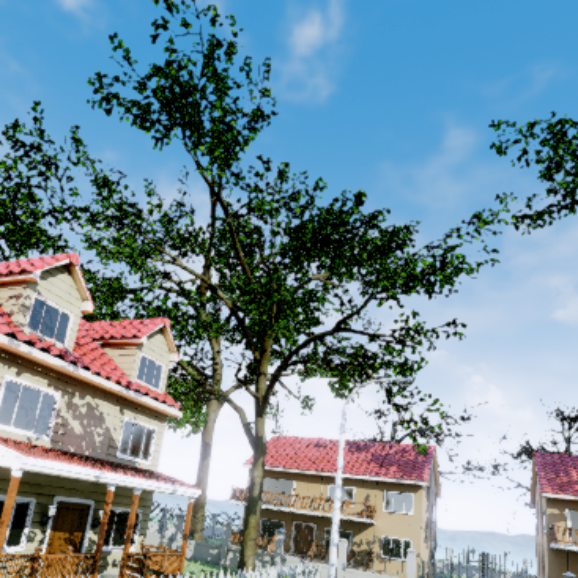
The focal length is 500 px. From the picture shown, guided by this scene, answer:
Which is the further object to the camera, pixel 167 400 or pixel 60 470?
pixel 167 400

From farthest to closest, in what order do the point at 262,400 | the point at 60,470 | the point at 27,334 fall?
the point at 262,400
the point at 27,334
the point at 60,470

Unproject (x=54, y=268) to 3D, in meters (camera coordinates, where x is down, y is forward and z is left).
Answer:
(-0.53, 14.18, 6.83)

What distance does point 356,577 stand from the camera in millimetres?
23412

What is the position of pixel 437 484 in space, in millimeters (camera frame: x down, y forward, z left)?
(16550, 41624, -12215)

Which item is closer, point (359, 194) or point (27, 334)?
point (27, 334)

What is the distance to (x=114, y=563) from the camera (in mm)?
15054

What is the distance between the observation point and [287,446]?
41059mm

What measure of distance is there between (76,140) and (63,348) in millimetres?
13221

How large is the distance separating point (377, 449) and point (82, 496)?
28.8 metres

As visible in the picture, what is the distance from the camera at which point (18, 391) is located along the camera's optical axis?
12.5 meters

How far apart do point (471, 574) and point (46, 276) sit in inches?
1906

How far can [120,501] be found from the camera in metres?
15.7

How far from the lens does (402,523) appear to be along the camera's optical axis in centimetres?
3301

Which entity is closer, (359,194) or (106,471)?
(106,471)

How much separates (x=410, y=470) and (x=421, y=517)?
10.9ft

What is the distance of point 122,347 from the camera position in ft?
57.7

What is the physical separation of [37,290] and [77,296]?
155 cm

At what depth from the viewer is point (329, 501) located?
32.4 m

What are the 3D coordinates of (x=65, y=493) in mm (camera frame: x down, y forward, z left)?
(6056, 13512, 6605)

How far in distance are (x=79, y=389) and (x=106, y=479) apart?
10.6ft

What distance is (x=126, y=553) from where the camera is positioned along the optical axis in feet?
43.1

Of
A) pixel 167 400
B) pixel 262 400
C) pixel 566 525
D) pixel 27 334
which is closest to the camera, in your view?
pixel 27 334
